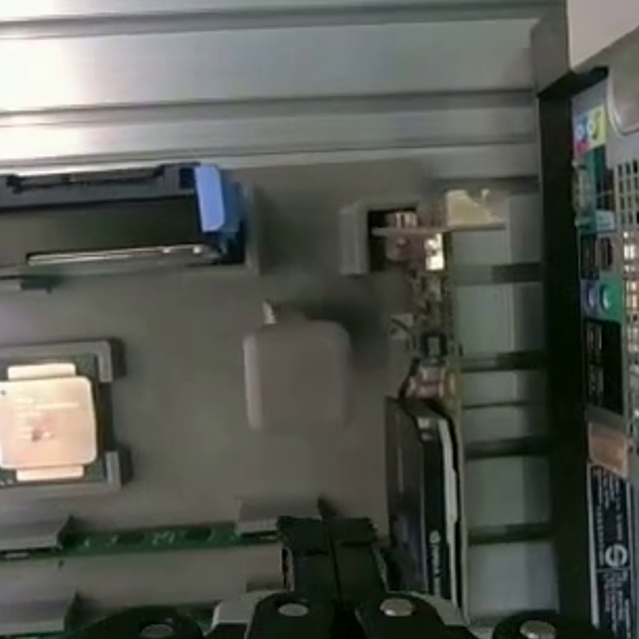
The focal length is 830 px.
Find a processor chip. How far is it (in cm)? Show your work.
Pixel: (46, 427)
Opposite edges: (42, 364), (47, 478)
Size in pixels = sqrt((47 - 42)**2 + (478 - 364)**2) = 114 px
Physical size ~ 4.9 cm
Depth = focal length * physical size / size in pixels = 830 * 4.9 / 114 = 35.7 cm
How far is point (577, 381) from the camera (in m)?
0.362
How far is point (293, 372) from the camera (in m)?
0.227
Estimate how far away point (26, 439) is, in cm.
34.8
